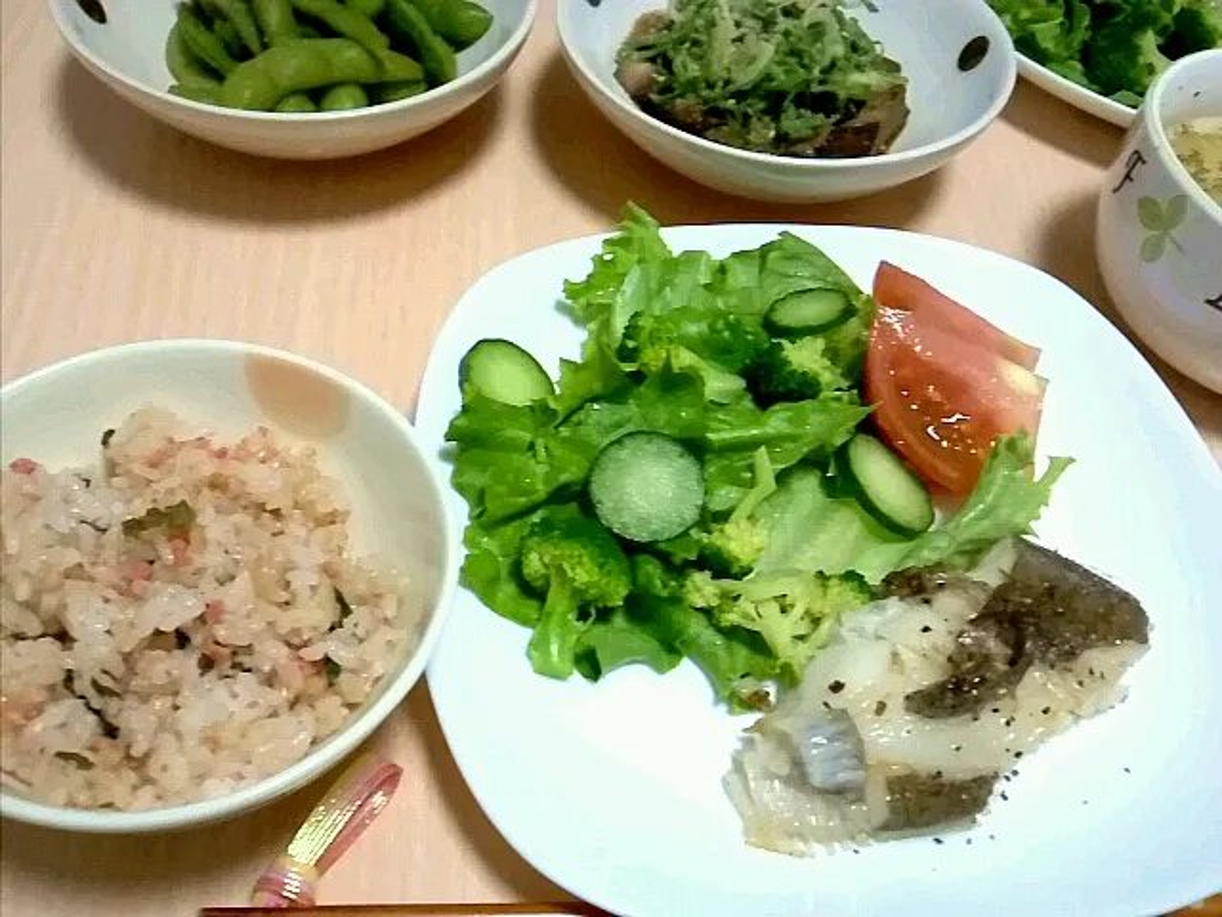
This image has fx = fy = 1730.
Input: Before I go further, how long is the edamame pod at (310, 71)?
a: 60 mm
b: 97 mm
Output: a
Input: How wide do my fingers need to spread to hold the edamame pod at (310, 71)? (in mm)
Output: 15 mm.
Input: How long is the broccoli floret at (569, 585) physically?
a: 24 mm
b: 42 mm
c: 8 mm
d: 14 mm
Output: b
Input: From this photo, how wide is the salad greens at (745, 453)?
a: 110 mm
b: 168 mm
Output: b
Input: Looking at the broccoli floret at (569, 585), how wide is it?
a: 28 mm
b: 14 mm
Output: a
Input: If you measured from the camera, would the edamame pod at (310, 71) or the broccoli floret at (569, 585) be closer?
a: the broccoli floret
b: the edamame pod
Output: a
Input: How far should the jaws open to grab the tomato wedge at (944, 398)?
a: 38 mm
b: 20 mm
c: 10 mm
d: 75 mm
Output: a
